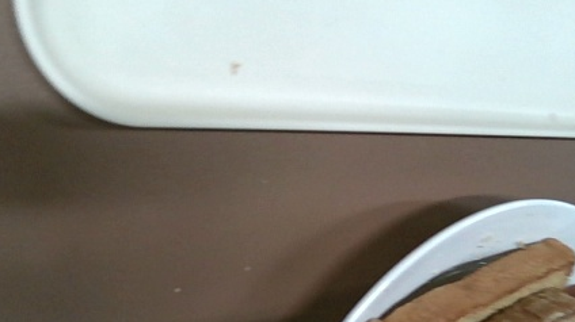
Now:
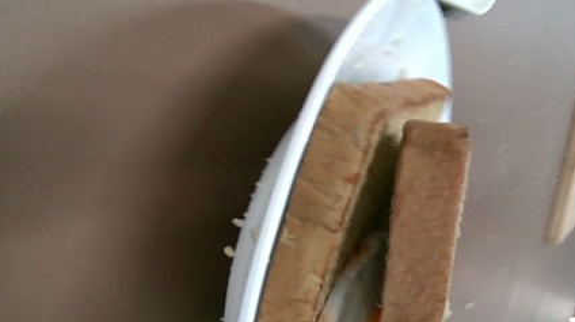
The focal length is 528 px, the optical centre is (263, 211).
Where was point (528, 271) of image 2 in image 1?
out of view
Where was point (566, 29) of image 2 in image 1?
out of view
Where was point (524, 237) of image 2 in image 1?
out of view
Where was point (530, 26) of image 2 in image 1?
out of view
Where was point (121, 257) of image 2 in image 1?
out of view
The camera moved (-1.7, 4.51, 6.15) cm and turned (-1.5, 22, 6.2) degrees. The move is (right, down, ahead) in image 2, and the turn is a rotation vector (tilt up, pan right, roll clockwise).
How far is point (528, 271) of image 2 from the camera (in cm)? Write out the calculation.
In image 1: out of view, so can't triangulate
Depth ≈ 70.9 cm
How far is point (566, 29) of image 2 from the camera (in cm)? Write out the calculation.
In image 1: out of view, so can't triangulate
Depth ≈ 52.2 cm
